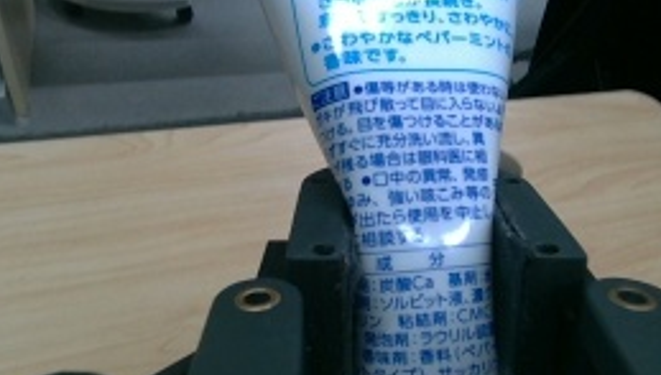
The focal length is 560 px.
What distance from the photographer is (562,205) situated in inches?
16.11

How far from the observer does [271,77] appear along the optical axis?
1.565m

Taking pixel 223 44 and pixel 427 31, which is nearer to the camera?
pixel 427 31

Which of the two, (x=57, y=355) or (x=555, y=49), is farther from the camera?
(x=555, y=49)

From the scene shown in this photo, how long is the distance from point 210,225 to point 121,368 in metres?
0.104

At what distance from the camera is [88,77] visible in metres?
1.442

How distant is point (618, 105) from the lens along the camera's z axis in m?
0.544

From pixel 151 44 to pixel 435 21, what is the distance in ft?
5.441

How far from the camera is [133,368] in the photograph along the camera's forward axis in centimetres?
27.3

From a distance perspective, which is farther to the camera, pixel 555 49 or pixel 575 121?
pixel 555 49

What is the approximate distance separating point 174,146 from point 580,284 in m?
0.362

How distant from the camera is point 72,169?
37.3 centimetres

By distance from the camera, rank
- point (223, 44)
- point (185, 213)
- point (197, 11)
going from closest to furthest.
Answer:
point (185, 213) < point (223, 44) < point (197, 11)

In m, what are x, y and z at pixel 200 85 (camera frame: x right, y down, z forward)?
(-0.345, -0.272, 1.484)

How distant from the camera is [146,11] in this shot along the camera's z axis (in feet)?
5.477

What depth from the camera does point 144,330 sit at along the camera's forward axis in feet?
0.950

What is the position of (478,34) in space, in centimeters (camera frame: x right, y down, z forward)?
(2.3, -2.4, 8.6)

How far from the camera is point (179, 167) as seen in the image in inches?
15.27

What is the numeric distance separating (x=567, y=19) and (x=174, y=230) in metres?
1.209

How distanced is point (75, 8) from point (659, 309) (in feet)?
6.295

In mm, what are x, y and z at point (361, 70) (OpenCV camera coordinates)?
(5, -18, 84)

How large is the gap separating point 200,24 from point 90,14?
323mm

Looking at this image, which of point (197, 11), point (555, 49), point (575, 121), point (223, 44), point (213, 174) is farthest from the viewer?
point (197, 11)
